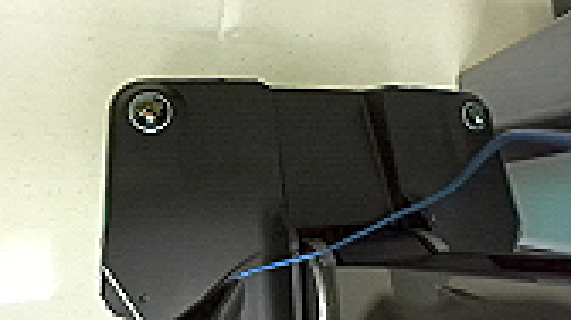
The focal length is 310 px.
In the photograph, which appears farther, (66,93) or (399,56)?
(399,56)

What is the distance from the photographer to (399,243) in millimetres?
379

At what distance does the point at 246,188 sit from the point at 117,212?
163 mm

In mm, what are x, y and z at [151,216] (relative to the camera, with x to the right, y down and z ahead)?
(-171, 72, 395)

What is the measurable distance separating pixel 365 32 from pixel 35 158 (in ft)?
2.836

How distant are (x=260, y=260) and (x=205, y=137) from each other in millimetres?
180

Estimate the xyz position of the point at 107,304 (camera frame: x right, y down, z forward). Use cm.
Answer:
(-22.1, 18.0, 38.4)

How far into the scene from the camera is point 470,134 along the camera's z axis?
55.5 centimetres

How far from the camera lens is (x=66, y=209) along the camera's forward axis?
0.634 metres

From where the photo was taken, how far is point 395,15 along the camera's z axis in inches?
36.73

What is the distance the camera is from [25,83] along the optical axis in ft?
2.101

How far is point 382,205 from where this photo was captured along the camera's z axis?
0.508 meters

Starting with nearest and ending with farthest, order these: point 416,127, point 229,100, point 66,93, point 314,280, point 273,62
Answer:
point 314,280
point 229,100
point 416,127
point 66,93
point 273,62

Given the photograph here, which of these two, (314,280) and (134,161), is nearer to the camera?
(314,280)

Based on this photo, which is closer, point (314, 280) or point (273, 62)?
point (314, 280)

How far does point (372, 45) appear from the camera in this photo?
890 millimetres

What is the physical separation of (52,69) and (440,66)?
1019 mm

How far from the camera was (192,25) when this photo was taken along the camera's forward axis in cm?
73.9

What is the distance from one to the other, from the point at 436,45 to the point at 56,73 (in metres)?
1.021

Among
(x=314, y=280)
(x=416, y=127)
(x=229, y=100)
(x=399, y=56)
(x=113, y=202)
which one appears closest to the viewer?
(x=314, y=280)

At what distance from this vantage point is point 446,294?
0.221m

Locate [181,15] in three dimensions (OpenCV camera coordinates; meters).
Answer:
(-0.246, -0.343, 0.735)

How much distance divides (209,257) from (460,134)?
0.468 m
